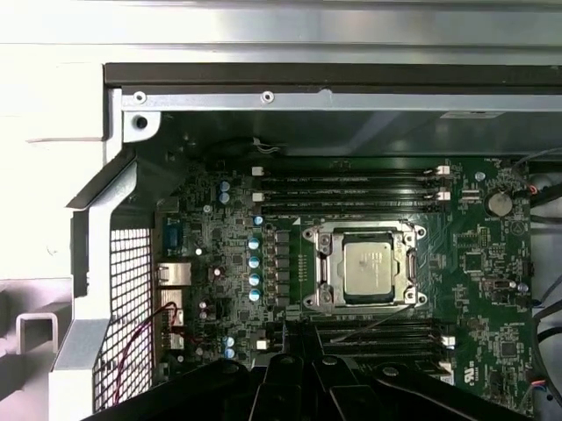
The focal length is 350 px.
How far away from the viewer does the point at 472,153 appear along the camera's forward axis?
0.28m

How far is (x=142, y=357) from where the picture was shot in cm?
22.7

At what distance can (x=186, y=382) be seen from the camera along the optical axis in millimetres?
102

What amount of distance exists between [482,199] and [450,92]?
0.19 m

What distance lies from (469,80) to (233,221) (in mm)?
194

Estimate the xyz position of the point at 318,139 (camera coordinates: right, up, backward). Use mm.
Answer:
(27, 53, -237)

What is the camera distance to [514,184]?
29.3 cm

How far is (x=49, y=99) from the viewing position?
13.3cm

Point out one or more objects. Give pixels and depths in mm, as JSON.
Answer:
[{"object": "cpu cover", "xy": [327, 263], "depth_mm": 279}, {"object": "green board", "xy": [474, 288], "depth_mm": 290}]

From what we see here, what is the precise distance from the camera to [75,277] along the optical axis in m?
0.15

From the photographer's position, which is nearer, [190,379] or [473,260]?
[190,379]

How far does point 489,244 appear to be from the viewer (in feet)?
0.95

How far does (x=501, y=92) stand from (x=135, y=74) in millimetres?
146

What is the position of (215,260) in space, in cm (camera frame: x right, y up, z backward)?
(-5.2, -3.5, -28.3)

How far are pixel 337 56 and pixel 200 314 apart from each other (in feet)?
0.69

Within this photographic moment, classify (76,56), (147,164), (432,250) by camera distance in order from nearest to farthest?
(76,56), (147,164), (432,250)

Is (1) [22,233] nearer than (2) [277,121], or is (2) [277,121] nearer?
(2) [277,121]

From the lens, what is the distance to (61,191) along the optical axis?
0.14m
